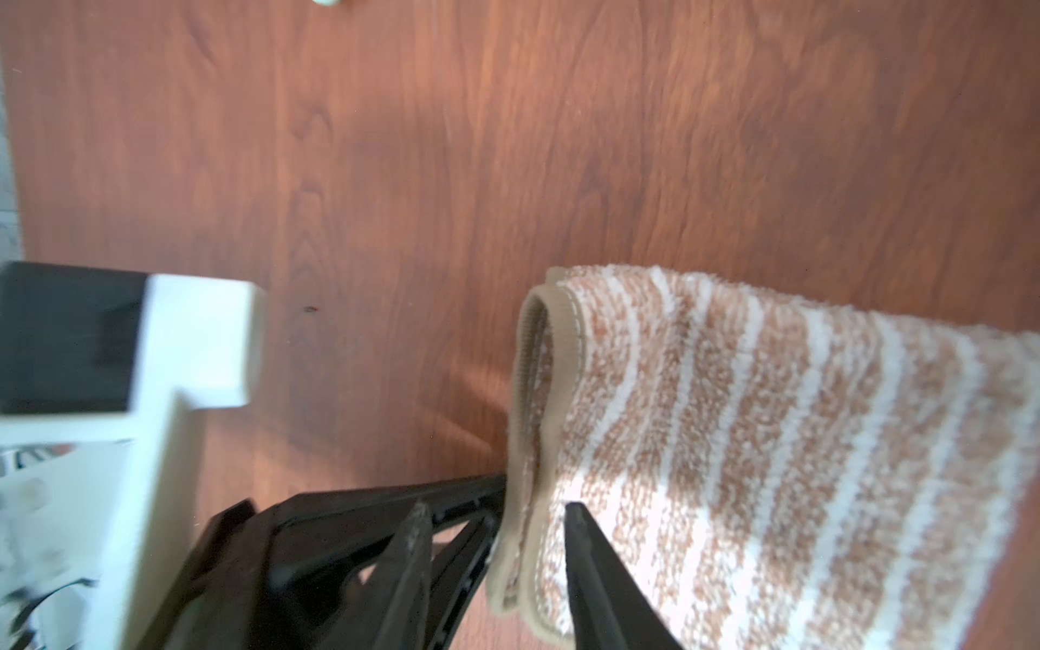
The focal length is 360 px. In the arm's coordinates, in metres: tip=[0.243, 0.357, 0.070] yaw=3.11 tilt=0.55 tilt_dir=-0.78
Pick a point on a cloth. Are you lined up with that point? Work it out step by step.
Cloth: at (792, 450)
Going straight down, the gripper lands at: (541, 482)
Error right in the image: about 0.067 m
Error up in the image: about 0.017 m
Image right, in the arm's axes = (cos(yaw), sin(yaw)) = (cos(3.11), sin(3.11)) = (-1.000, 0.032)
Image up, in the arm's axes = (-sin(yaw), cos(yaw)) = (-0.032, -1.000)
Move = error right * image right + error up * image up = 0.067 * (-1.000, 0.032) + 0.017 * (-0.032, -1.000) = (-0.068, -0.015) m
New position = tip + move = (0.243, 0.357) + (-0.068, -0.015) = (0.175, 0.342) m
Length of the move = sqrt((-0.068)^2 + (-0.015)^2) = 0.070 m
Lined up (within 0.02 m)? 0.070 >= 0.02, so no
